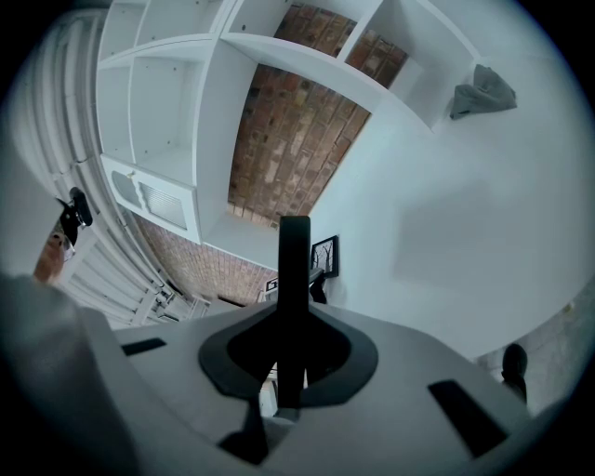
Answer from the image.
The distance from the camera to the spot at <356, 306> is 282 millimetres.
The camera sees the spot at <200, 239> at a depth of 537 millimetres.
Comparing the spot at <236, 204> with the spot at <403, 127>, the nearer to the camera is the spot at <403, 127>.
